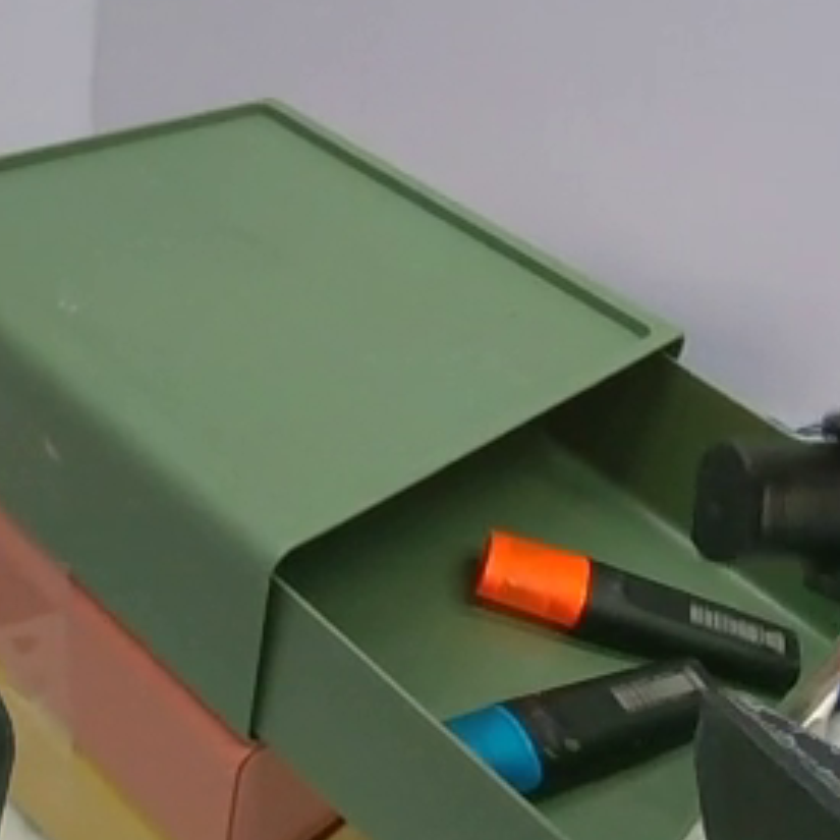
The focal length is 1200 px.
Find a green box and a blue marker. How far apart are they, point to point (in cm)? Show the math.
Green box: at (245, 368), depth ≈ 33.2 cm
Blue marker: at (557, 740), depth ≈ 32.3 cm
Gap across the image ≈ 13.3 cm
Depth gap = 33.2 - 32.3 = 0.9 cm
Total distance = sqrt(gap across the image^2 + depth gap^2) = sqrt(13.3^2 + 0.9^2) = 13.3 cm
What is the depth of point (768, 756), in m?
0.122
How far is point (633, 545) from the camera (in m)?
0.415
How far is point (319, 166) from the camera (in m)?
0.441
